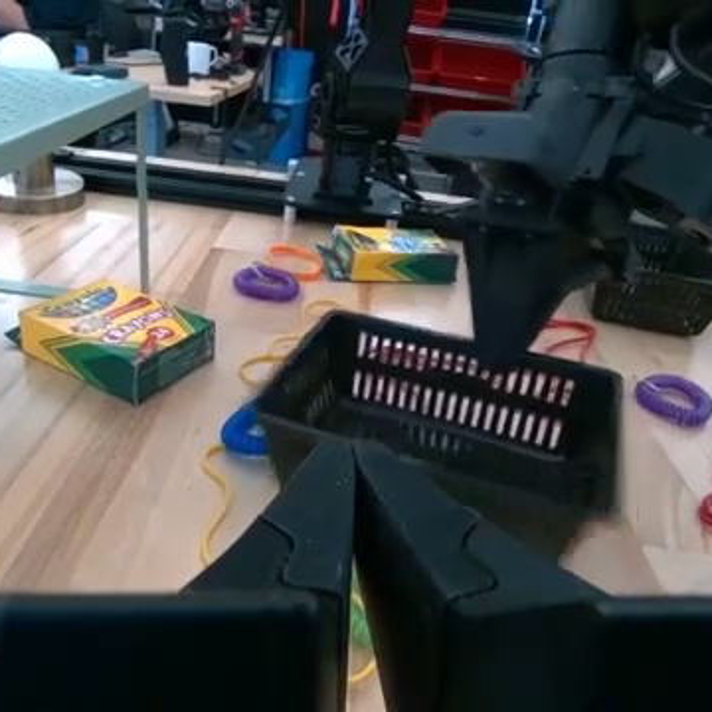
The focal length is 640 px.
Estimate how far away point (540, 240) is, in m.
0.30
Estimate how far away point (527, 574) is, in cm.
6.2
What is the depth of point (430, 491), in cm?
8.3
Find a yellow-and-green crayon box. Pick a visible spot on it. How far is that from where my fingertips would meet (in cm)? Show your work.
Where the fingertips would meet: at (353, 474), depth ≈ 11.0 cm
Yellow-and-green crayon box: at (115, 337), depth ≈ 36.9 cm
Forward = object depth - fingertip depth = 36.9 - 11.0 = 25.9 cm
Right of the fingertips ≈ -11.3 cm
Down from the fingertips ≈ -3.3 cm
Total distance = √(forward² + right² + down²) = √(25.9² + (-11.3)² + (-3.3)²) = 28.4 cm
